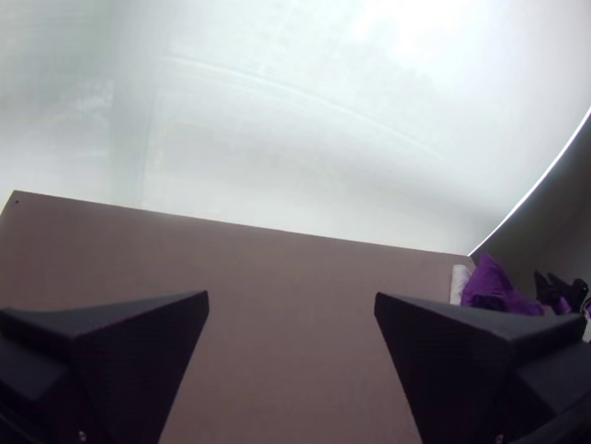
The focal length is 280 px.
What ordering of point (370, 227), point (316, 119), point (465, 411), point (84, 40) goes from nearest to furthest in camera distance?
point (465, 411), point (84, 40), point (316, 119), point (370, 227)

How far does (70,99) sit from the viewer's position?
13.81 inches

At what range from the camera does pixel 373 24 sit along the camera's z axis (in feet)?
1.29

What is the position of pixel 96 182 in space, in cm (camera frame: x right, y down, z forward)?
(-41.9, -8.5, 48.8)

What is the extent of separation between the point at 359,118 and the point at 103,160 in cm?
52.4

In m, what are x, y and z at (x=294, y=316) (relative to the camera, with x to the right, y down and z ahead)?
(-0.002, 0.145, 0.416)

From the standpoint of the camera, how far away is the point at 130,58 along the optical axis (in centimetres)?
34.8

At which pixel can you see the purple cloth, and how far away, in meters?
(495, 288), 0.551 meters

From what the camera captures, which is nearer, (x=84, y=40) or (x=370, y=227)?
(x=84, y=40)

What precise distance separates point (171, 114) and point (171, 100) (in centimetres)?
2.8

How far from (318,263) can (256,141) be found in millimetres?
258

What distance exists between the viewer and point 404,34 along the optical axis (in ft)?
1.36

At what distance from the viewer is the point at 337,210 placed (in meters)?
0.71

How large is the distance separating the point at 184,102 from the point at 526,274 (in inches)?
82.81

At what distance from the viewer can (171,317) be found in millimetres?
78

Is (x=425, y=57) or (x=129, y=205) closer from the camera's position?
(x=425, y=57)

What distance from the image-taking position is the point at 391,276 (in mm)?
581

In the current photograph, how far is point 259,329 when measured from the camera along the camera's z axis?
37.7cm
